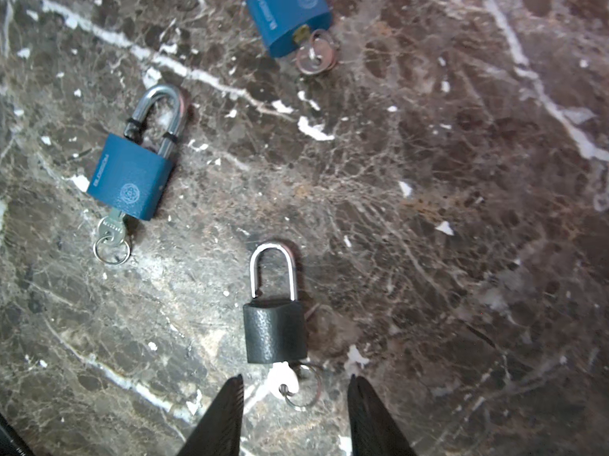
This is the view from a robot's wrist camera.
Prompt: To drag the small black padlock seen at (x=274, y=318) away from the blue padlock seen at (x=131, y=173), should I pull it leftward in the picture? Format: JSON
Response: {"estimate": "no"}

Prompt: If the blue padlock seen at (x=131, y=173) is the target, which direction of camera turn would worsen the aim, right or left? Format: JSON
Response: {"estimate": "right"}

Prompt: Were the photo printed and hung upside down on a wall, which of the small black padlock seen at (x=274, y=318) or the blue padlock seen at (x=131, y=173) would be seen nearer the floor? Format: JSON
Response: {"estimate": "the blue padlock"}

